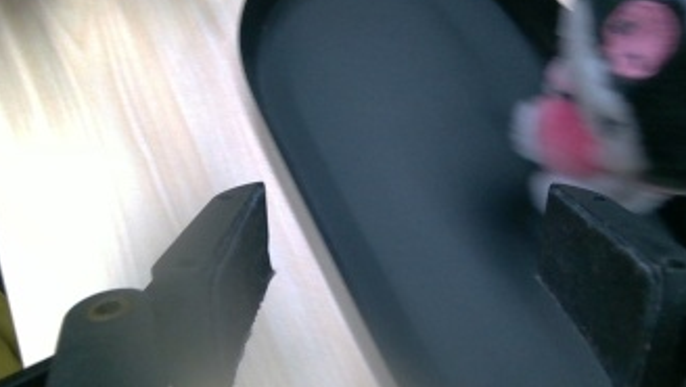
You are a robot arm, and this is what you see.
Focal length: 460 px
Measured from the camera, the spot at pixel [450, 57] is 24.3 cm away.
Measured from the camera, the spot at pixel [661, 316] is 6.6 cm away.
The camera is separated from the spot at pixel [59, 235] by 23.0 cm.
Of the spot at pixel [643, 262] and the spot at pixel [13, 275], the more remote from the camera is the spot at pixel [13, 275].
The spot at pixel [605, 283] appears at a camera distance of 7.8 cm.
